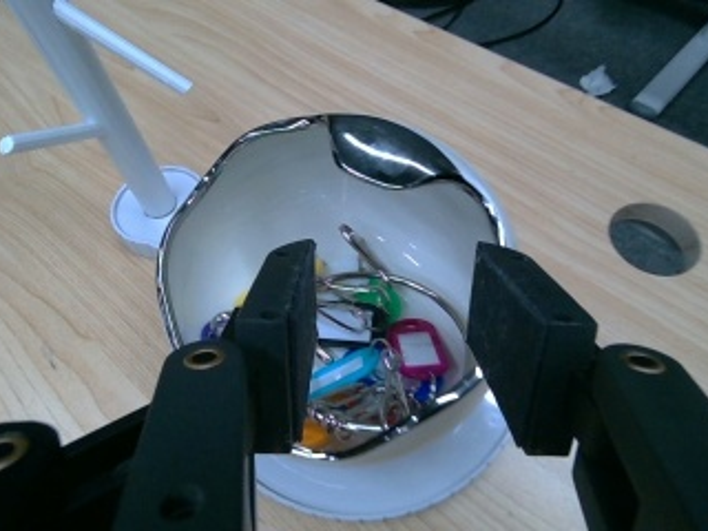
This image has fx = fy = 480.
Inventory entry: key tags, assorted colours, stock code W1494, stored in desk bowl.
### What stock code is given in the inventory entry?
The stock code given is W1494.

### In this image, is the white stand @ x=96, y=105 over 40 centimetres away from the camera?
No

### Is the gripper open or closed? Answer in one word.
Open

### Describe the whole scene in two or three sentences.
A white bowl with a wavy silver rim sits on a light wood-grain desk, holding a jumble of colourful plastic tags and metal rings. A white post with pegs stands to its left, and there is a round hole in the desk to its right. Two black gripper fingers reach in from the bottom of the view.

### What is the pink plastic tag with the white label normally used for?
It is normally used to label keys so they can be told apart.

